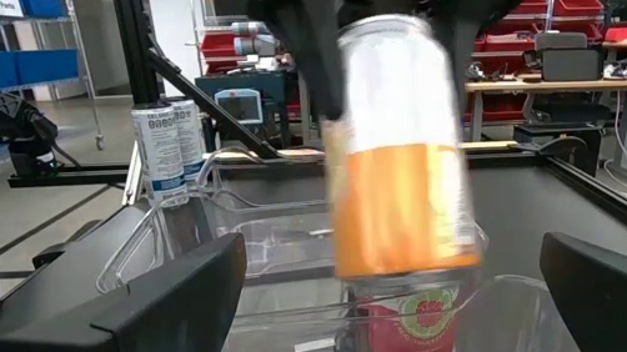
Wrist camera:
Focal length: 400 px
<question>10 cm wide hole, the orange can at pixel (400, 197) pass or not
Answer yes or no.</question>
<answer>Yes</answer>
